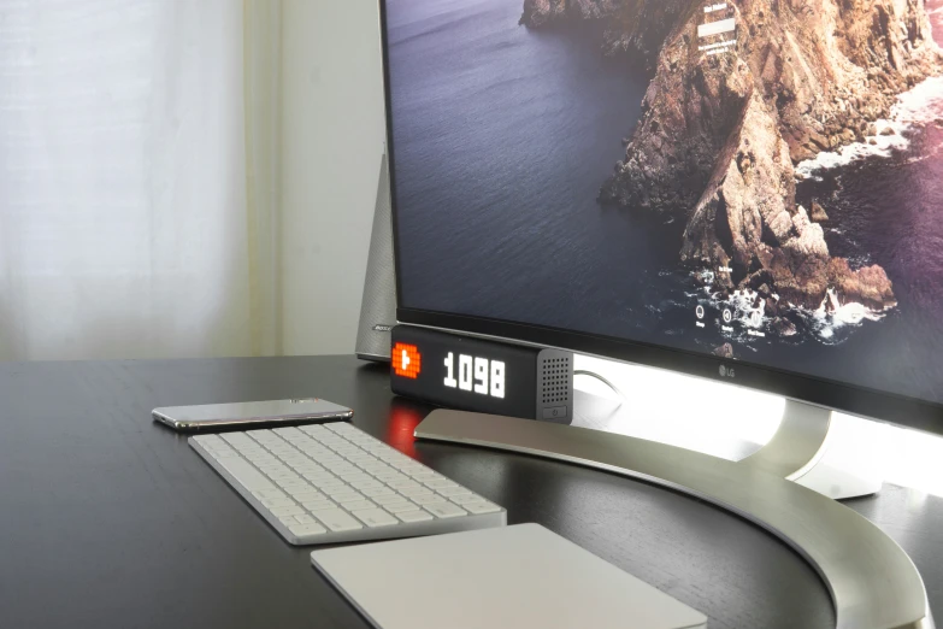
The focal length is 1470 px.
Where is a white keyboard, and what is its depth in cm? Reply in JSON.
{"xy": [341, 485], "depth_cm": 91.5}
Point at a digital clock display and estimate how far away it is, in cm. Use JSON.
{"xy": [464, 371], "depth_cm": 121.2}
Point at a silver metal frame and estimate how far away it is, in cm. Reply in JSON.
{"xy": [734, 489], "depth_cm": 91.7}
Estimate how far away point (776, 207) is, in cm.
88.9
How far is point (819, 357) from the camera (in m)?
0.870
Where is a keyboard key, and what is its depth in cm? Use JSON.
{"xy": [247, 475], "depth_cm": 94.2}
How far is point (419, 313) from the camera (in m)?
1.287
